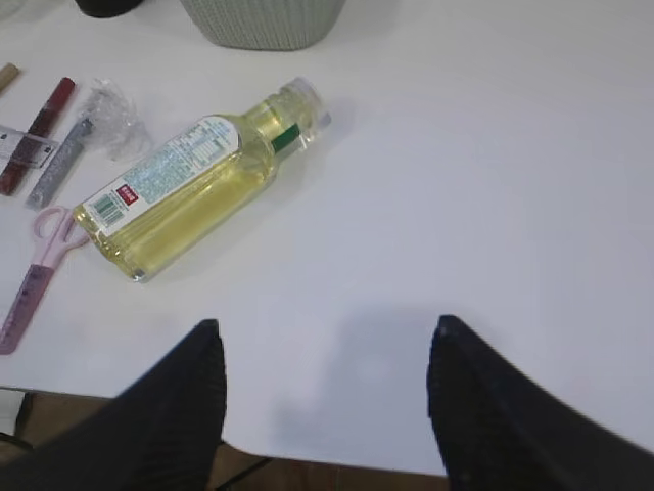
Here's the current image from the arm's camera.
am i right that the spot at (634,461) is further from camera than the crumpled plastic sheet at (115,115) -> nope
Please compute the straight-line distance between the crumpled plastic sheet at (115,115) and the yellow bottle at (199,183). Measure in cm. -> The actual distance between the crumpled plastic sheet at (115,115) and the yellow bottle at (199,183) is close to 14.9 cm.
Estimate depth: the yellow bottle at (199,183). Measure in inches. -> Measured from the camera, the yellow bottle at (199,183) is 14.1 in away.
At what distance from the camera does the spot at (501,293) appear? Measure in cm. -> Looking through the camera, the spot at (501,293) is about 35.6 cm away.
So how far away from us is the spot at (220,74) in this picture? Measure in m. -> The spot at (220,74) sits 0.488 m from the camera.
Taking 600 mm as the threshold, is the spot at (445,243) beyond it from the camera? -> nope
